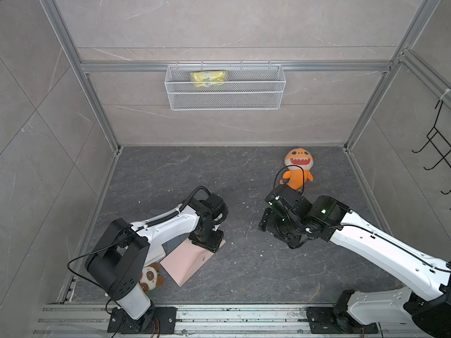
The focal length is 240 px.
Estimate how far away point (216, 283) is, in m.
0.82
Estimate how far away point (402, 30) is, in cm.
85.3
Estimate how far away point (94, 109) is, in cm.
106.4
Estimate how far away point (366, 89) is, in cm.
102.8
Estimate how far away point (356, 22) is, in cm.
83.3
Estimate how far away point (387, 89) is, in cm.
99.7
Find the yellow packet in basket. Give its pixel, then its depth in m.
(209, 79), 0.853 m
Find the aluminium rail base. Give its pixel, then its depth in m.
(60, 330), 0.747 m
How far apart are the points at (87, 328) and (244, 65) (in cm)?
100.9
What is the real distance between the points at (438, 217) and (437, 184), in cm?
10.5
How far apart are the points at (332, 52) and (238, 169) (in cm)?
59.5
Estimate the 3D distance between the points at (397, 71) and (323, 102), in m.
0.28
